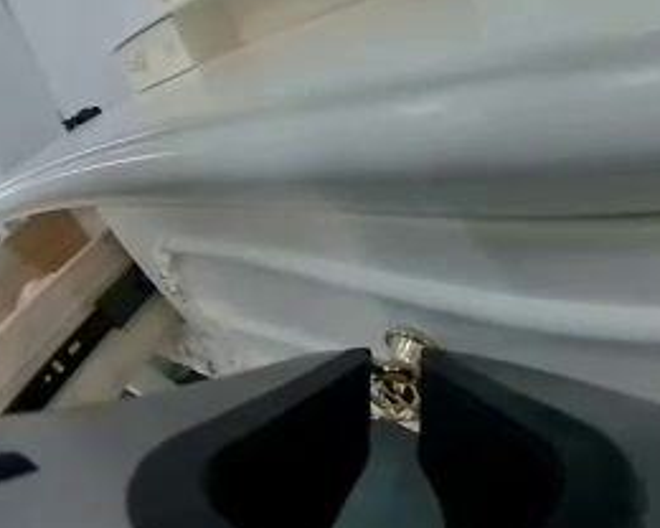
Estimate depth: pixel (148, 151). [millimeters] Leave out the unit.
126

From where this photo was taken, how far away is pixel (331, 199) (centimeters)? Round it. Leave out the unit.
9

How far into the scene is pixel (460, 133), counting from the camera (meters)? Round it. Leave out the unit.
0.05

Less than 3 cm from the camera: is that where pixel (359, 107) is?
no

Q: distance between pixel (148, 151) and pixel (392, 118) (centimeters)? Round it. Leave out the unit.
10

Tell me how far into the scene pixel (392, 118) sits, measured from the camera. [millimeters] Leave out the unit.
62

